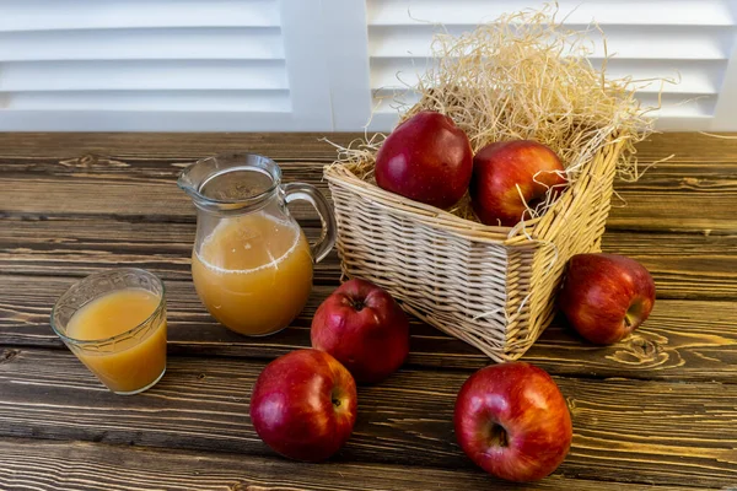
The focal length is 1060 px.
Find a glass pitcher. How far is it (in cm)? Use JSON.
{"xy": [252, 242], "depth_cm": 75.2}
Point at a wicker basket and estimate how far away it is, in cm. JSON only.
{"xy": [472, 255], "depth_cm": 72.0}
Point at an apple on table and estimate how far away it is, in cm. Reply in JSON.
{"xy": [514, 421], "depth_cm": 66.1}
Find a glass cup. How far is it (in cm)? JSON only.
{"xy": [127, 346], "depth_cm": 72.8}
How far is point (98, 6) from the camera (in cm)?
106.8
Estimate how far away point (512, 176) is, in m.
0.73
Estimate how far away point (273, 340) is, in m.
0.79
